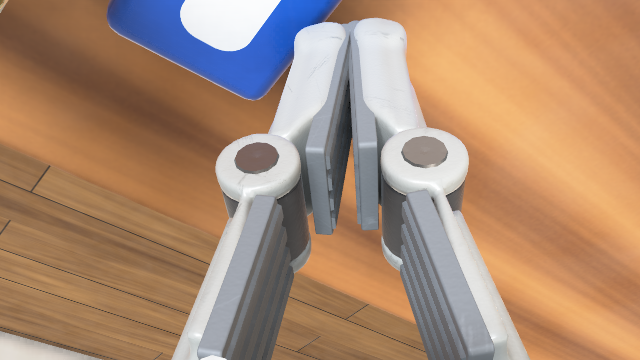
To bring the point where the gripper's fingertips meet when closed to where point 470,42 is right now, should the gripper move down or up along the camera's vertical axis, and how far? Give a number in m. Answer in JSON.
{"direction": "up", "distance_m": 0.024}

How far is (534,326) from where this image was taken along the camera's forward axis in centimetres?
31.0

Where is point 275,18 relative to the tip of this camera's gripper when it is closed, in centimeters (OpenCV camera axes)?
(-1.7, -2.1, 0.8)

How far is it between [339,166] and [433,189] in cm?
2.9

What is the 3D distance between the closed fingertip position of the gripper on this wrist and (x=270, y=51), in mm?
28

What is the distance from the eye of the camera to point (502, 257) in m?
0.263

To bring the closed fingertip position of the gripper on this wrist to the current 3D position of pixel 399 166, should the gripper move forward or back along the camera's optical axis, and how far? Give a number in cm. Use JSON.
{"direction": "back", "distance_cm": 3.6}

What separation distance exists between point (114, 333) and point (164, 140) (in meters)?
1.607

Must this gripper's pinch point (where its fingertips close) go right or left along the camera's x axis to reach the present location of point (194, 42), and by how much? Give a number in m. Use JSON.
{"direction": "left", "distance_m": 0.037}

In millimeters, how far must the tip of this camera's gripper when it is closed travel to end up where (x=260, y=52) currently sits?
29

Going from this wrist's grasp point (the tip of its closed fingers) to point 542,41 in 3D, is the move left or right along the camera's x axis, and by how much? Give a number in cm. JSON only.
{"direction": "right", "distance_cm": 6.3}

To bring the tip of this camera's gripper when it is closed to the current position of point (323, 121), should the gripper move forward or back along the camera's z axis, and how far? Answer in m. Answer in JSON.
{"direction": "back", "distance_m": 0.024}

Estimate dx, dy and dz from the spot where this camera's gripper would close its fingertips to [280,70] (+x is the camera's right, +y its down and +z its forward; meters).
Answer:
(-0.016, -0.010, 0.020)

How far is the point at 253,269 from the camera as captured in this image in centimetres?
8.9

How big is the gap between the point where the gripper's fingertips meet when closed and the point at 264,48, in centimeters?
2.8

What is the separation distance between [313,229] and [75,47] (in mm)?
113

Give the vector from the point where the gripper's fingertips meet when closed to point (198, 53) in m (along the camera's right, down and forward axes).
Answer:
(-0.036, -0.013, 0.014)

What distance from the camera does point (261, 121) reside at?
0.197 m

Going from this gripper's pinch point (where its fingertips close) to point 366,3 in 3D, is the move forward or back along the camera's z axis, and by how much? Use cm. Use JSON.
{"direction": "forward", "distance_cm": 3.4}

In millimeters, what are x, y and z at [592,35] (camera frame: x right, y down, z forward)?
(84, -45, 183)
